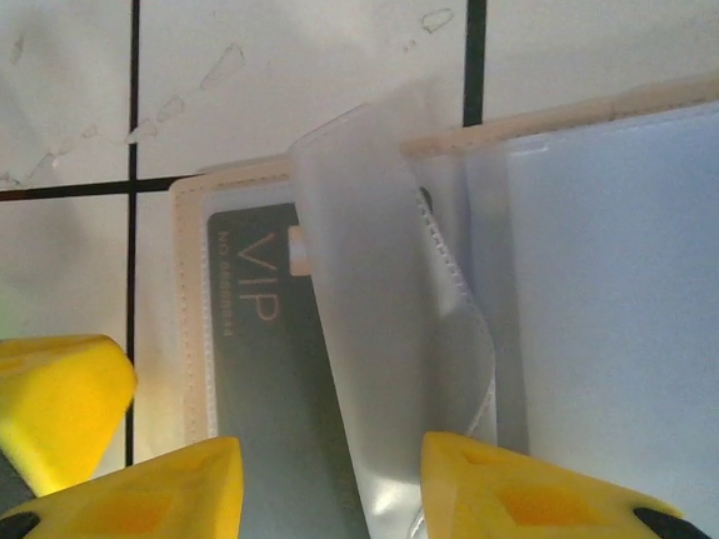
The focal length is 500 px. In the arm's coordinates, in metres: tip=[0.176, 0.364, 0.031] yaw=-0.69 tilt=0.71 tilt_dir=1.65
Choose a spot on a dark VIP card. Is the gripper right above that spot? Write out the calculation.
Dark VIP card: at (303, 525)
Going straight down, the gripper lands at: (347, 451)
Offset right in the image ≈ -0.015 m
Offset up in the image ≈ -0.021 m
Image right, in the arm's axes = (cos(yaw), sin(yaw)) = (cos(-0.69), sin(-0.69)) = (0.771, -0.637)
Image up, in the arm's axes = (-sin(yaw), cos(yaw)) = (0.637, 0.771)
Move = offset right * image right + offset up * image up = -0.015 * (0.771, -0.637) + (-0.021) * (0.637, 0.771) = (-0.025, -0.007) m
New position = tip + move = (0.176, 0.364) + (-0.025, -0.007) = (0.151, 0.357) m
Distance to move = sqrt((-0.025)^2 + (-0.007)^2) = 0.026 m
Lined up (within 0.02 m)? 0.026 >= 0.02, so no
